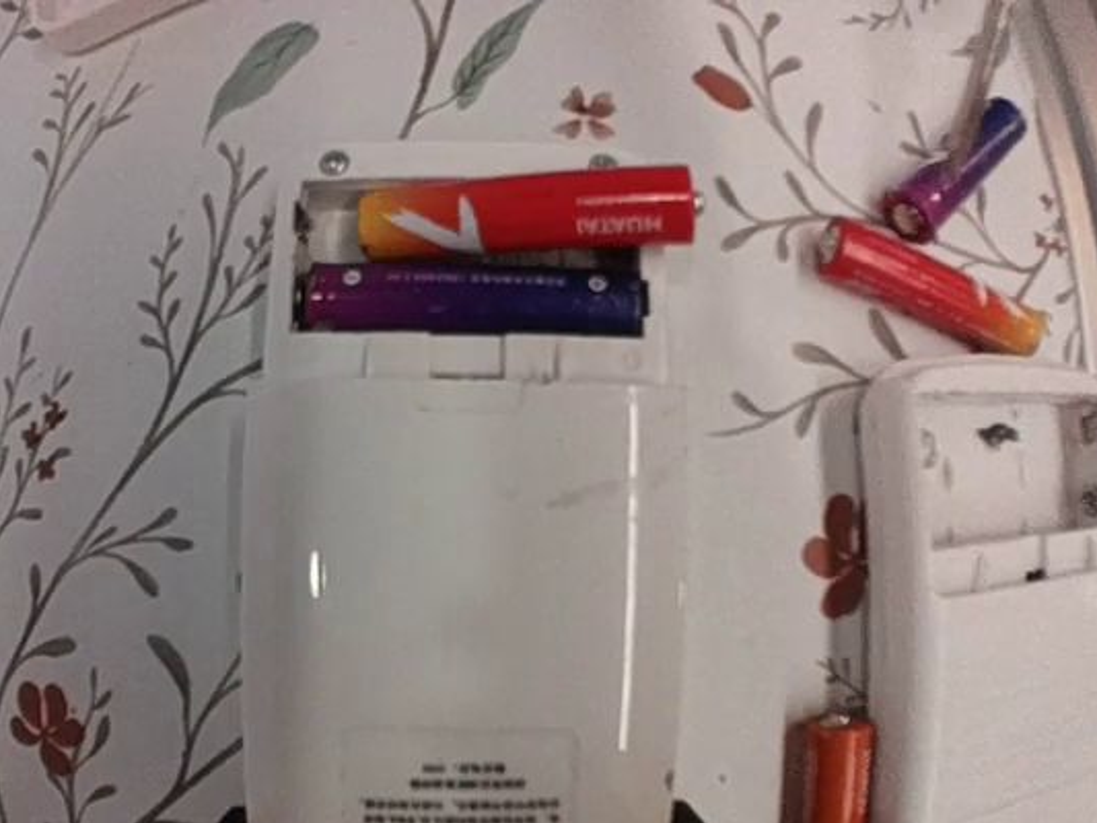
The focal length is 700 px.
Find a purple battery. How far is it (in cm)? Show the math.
Position in the image: (344, 297)
Edge pixels: (301, 295), (644, 305)
Apparent span = √((644 - 301)² + (305 - 295)²) = 343 px
Real span ≈ 4.4 cm
Distance from the camera = focal length × real span / apparent span = 700 × 4.4 / 343 = 9.0 cm
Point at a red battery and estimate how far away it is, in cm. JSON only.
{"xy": [861, 258], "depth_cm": 9.0}
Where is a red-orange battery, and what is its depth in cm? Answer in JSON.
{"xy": [838, 735], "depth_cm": 8.6}
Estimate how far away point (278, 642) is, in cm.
8.1
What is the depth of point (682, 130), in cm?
10.0
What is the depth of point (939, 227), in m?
0.091
